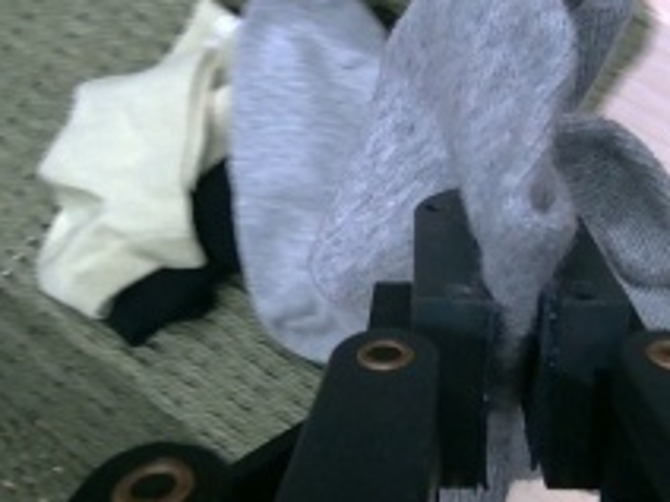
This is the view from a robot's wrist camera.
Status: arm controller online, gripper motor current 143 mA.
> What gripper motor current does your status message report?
The reported gripper motor current is 143 mA.
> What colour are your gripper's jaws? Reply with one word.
Black
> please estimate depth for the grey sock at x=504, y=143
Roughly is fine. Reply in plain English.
3 inches.
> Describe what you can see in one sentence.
A gripper is pinching a piece of soft fabric that looks like a sock, with more socks lying on a woven, textured surface behind it.
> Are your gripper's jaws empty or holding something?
They are holding a piece of soft fabric.
